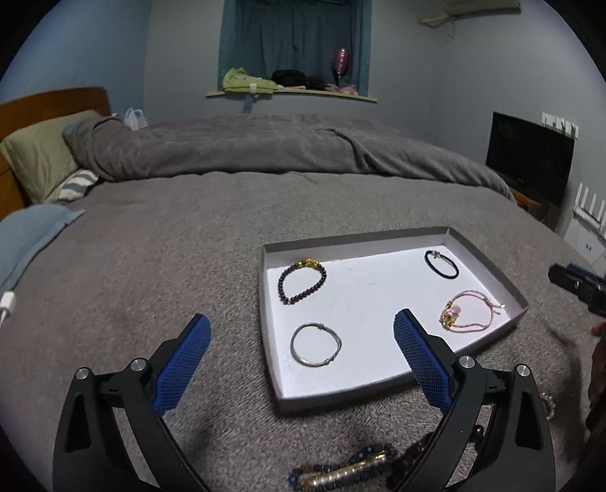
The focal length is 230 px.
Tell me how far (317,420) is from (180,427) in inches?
4.20

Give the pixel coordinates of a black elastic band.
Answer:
(441, 265)

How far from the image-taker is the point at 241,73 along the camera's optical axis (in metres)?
1.785

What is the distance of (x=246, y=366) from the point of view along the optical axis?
0.178 meters

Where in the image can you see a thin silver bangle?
(316,343)

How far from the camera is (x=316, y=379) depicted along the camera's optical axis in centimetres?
17.2

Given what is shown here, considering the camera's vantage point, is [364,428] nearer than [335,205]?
Yes

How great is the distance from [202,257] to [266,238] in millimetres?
99

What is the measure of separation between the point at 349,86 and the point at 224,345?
8.540ft

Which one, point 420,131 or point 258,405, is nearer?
point 258,405

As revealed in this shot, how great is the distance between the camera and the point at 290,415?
0.144m

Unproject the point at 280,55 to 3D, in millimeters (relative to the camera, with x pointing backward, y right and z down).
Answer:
(-1937, -252, -2200)

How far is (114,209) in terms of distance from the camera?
437 mm

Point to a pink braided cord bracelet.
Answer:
(472, 310)

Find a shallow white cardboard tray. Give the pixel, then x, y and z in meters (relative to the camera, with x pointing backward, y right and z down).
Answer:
[489, 265], at (-0.247, 0.257, 0.021)

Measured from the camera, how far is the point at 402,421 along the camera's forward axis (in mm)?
132

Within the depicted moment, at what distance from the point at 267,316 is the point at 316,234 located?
19.0 cm

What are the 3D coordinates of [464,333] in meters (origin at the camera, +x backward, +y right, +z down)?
(-0.196, 0.173, 0.090)

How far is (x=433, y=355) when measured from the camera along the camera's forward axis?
0.070m

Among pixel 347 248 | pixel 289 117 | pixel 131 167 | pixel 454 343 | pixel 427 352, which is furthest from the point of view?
pixel 289 117

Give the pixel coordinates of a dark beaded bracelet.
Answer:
[302,282]

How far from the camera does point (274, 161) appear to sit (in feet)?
2.076
